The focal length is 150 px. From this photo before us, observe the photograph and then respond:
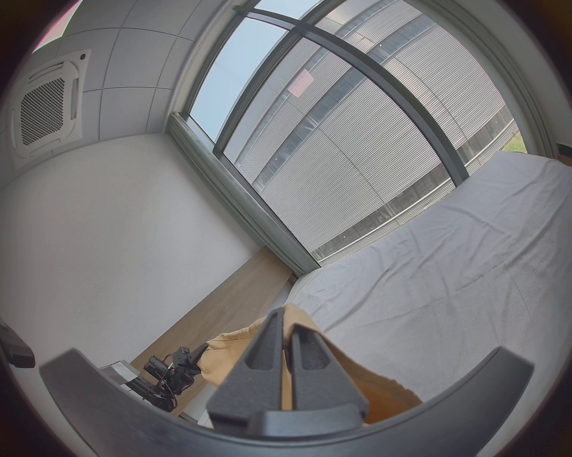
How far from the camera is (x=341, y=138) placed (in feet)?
3.263

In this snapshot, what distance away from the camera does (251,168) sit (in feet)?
4.832

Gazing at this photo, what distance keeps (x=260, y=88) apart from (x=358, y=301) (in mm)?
1777

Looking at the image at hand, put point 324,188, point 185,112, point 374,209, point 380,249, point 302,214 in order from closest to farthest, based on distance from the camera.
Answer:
point 380,249 → point 374,209 → point 324,188 → point 302,214 → point 185,112

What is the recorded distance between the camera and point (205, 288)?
3.356 ft

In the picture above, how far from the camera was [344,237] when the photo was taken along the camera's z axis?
126.8 centimetres

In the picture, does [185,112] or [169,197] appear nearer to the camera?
[169,197]

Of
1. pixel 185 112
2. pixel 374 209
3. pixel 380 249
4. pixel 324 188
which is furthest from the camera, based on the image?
pixel 185 112

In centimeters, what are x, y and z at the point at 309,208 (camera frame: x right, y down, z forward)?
(20.5, -17.8, 133.3)

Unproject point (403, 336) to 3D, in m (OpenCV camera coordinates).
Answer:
(0.368, 0.336, 0.342)

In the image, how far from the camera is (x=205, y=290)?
3.327 feet

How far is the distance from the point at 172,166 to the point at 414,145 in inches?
88.50

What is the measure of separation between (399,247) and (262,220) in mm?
1090

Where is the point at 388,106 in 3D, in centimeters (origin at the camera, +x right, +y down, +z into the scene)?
(70.5, -84.1, 75.3)

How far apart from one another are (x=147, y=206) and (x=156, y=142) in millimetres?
1062

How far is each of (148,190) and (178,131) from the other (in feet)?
2.887

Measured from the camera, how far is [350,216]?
118.1 cm

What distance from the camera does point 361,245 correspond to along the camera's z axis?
1.196m

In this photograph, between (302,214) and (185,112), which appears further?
(185,112)

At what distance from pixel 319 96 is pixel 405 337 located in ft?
4.830

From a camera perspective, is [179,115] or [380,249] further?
[179,115]

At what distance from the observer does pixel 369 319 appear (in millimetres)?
512

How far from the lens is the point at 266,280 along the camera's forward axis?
1.312 metres
